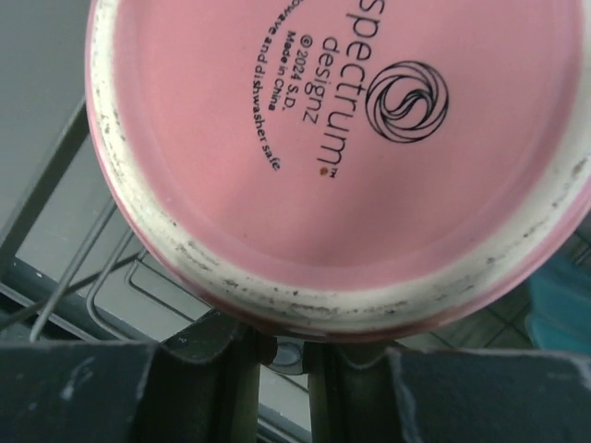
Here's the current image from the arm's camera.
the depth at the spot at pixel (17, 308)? 0.23 metres
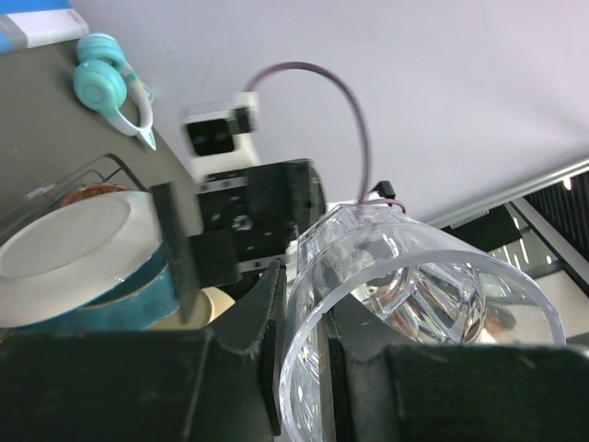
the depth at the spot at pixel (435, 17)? 0.74 metres
